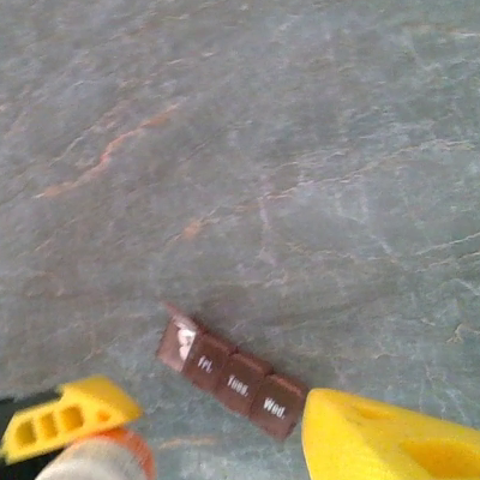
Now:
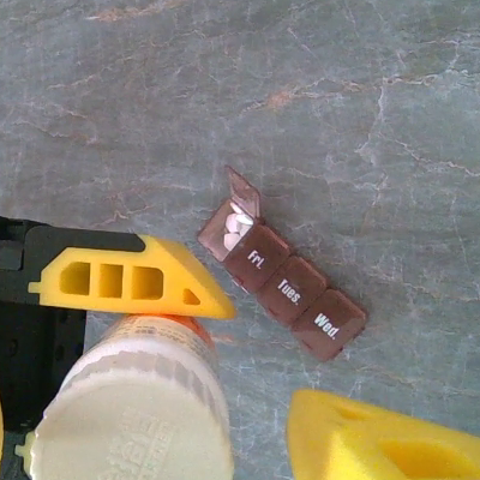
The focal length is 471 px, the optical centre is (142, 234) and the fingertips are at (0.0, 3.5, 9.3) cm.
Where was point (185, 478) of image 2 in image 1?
out of view
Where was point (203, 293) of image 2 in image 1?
[111, 409]
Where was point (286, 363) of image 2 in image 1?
[260, 449]
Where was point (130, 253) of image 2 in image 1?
[54, 402]
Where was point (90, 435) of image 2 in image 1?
out of view
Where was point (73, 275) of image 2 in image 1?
[23, 432]
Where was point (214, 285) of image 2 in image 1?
[124, 400]
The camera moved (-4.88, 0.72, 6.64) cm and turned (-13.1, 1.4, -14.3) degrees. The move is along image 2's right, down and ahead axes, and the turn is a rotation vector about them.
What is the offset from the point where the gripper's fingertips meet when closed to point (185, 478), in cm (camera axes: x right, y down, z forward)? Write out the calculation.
Match in image 1: out of view, so can't triangulate
Depth by eye ≈ 8.8 cm
Right of the camera = (x − centre x) × depth / focal length = (185 − 142) × 8.8 / 471 = 0.8 cm
Down from the camera = (y − centre y) × depth / focal length = (478 − 234) × 8.8 / 471 = 4.6 cm
From the fingertips = (right, down, depth) − fingertips = (0.8, 4.6, 8.8) − (0.0, 3.5, 9.3) = (0.8, 1.1, -0.5) cm
Would closing now pinch that exact spot? yes
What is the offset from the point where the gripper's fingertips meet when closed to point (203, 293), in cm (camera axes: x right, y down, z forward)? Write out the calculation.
Match in image 1: (111, 409)
Lens distortion: small
Corrected for the turn = (111, 409) rotated by (13.1, -1.4, 14.3) degrees = (74, 282)
Disparity in x = 74 − 203 = -129 px
Pixels from centre = 74 − 142 = -68 px
Depth = (focal length × move right − pixels from centre × move ahead) / disparity = (471 × (-4.88) − (-68) × 6.64) / (-129) = (-2298.48 − (-451.52)) / (-129) = -1846.96 / (-129) = 14.3 cm
Right of the camera = (x − centre x) × depth / focal length = (203 − 142) × 14.3 / 471 = 1.9 cm
Down from the camera = (y − centre y) × depth / focal length = (293 − 234) × 14.3 / 471 = 1.8 cm
From the fingertips = (right, down, depth) − fingertips = (1.9, 1.8, 14.3) − (0.0, 3.5, 9.3) = (1.9, -1.7, 5.0) cm
Would closing now pinch that exact spot? no
